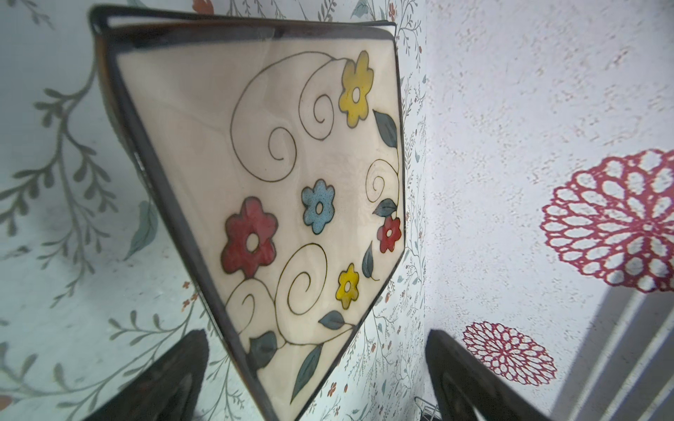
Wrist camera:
| L/R of the flowered squarish plate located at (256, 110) w.r.t. gripper | left |
| wrist image vertical delta from the tool axis to the flowered squarish plate (cm; count up as positive) | +7.7 |
